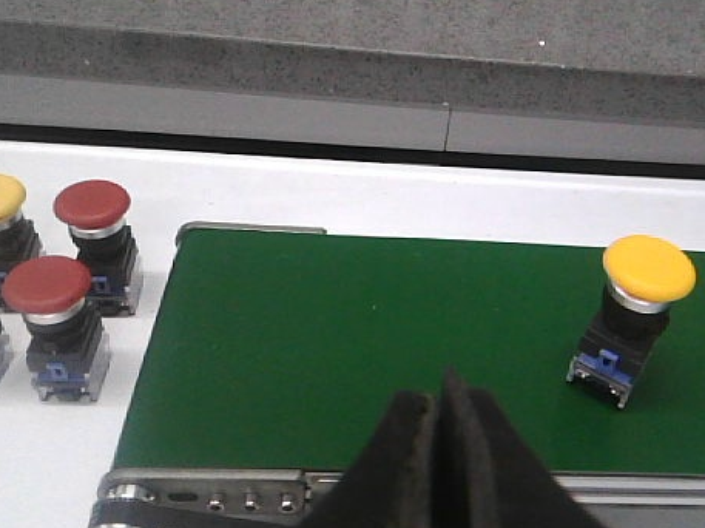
Which one's closer to the fingers, the yellow button seen at <644, 264> or the red button seen at <88, 206>?
The yellow button.
